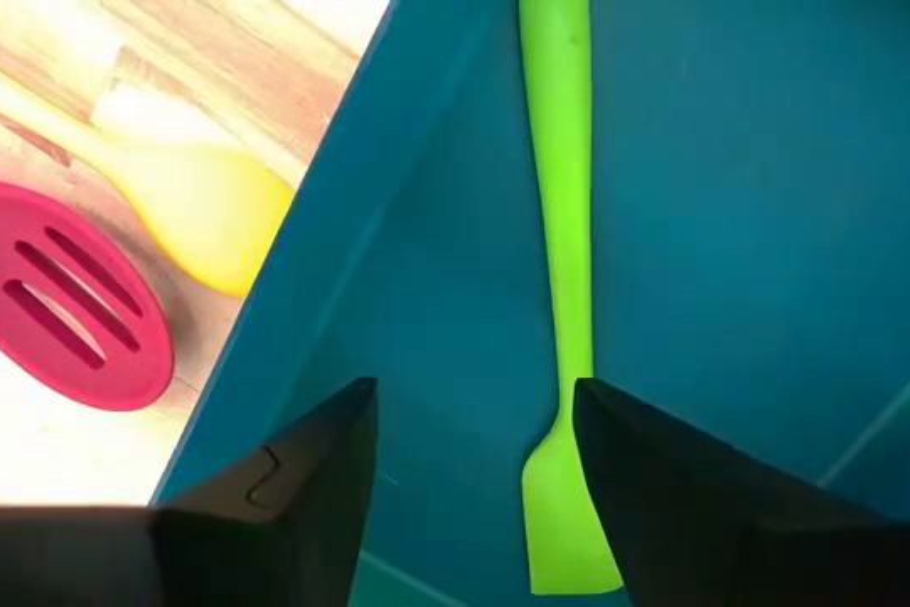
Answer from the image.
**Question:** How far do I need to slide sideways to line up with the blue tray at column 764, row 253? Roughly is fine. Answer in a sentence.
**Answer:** Centering the tool tip on the blue tray at column 764, row 253 calls for a sideways translation of 3 inches to the right.

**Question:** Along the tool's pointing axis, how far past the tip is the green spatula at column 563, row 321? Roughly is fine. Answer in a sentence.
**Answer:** Depth-wise, along the approach, the green spatula at column 563, row 321 lies in front of the fingers by 2 inches.

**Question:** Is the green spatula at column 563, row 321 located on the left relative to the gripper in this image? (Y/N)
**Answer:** N.

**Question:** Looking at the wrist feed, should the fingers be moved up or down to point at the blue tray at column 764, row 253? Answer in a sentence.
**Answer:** In image space, the end effector points at the blue tray at column 764, row 253 after moving up.

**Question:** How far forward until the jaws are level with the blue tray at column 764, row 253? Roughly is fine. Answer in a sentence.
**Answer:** The approach-axis offset between the TCP and the blue tray at column 764, row 253 is 2 inches.

